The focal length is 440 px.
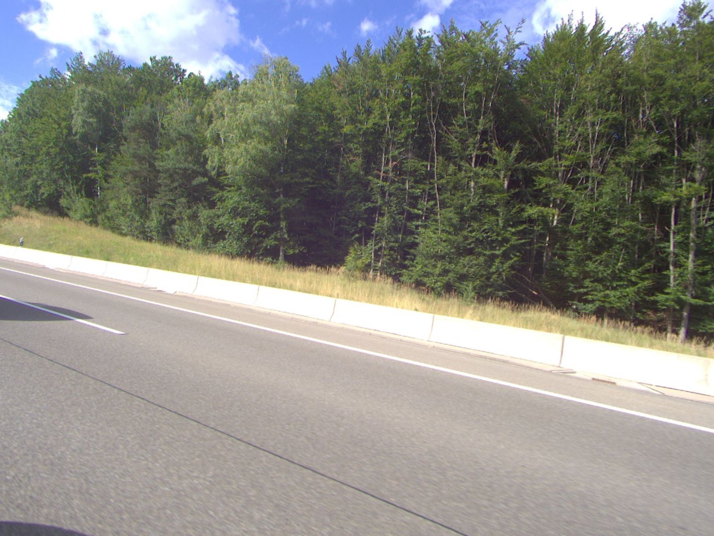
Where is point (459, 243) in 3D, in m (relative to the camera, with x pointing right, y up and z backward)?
(7.12, 1.64, -30.66)

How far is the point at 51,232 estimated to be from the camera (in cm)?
3677

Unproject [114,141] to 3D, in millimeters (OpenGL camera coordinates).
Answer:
(-29253, 14688, -53444)

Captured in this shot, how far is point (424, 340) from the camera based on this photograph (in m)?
12.7

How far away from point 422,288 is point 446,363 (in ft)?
76.3

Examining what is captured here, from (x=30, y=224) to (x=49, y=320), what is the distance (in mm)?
41093

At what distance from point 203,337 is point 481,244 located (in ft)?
96.1

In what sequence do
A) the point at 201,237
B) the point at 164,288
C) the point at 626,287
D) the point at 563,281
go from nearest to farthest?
the point at 164,288 → the point at 626,287 → the point at 563,281 → the point at 201,237

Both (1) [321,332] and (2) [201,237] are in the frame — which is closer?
(1) [321,332]

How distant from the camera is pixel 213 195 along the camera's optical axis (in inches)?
1623

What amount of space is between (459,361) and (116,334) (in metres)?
7.15

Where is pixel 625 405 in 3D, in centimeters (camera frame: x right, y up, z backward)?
(470, -231, -768)

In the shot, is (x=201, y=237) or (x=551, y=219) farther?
(x=201, y=237)

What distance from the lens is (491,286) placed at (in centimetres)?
3083

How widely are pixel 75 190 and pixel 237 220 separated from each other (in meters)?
30.0

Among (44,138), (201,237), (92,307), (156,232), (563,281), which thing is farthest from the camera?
(44,138)

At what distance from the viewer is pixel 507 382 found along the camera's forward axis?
27.4 feet

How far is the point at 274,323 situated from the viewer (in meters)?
12.7

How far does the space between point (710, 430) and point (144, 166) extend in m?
45.4

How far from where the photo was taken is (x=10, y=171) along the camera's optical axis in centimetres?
4334

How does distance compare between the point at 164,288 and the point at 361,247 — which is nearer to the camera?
the point at 164,288

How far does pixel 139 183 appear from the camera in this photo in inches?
1827

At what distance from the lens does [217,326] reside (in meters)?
10.6
